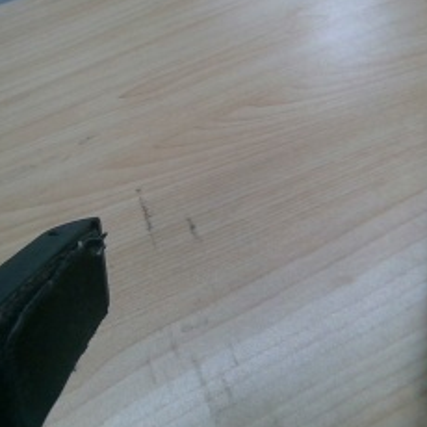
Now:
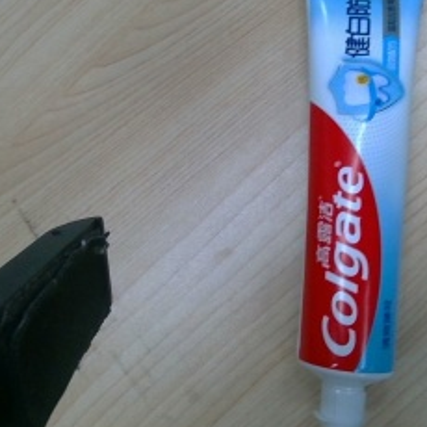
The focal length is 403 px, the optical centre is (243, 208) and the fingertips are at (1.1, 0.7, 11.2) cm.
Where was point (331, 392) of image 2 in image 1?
out of view
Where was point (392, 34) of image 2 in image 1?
out of view
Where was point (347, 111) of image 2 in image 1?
out of view
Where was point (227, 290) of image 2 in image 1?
[343, 316]
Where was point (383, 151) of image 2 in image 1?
out of view
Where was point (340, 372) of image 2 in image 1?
out of view
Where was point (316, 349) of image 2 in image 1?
out of view
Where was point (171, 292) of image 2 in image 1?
[277, 306]
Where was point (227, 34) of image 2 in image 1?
[373, 104]
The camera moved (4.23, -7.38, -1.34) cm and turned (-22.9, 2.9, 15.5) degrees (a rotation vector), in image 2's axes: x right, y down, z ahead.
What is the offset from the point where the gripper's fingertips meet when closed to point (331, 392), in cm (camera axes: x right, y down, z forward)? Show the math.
Same point in image 1: out of view, so can't triangulate
Depth by eye ≈ 15.1 cm
Right of the camera = (x − centre x) × depth / focal length = (331 − 243) × 15.1 / 403 = 3.3 cm
Down from the camera = (y − centre y) × depth / focal length = (392 − 208) × 15.1 / 403 = 6.9 cm
From the fingertips = (right, down, depth) − fingertips = (3.3, 6.9, 15.1) − (1.1, 0.7, 11.2) = (2.2, 6.2, 3.9) cm
Would closing now pinch that exact spot? no
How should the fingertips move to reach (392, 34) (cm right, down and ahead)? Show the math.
Same point in image 1: out of view, so can't triangulate
Depth by eye ≈ 17.2 cm
Right of the camera = (x − centre x) × depth / focal length = (392 − 243) × 17.2 / 403 = 6.4 cm
Down from the camera = (y − centre y) × depth / focal length = (34 − 208) × 17.2 / 403 = -7.4 cm
From the fingertips = (right, down, depth) − fingertips = (6.4, -7.4, 17.2) − (1.1, 0.7, 11.2) = (5.3, -8.1, 6.0) cm
Would closing now pinch that exact spot? no
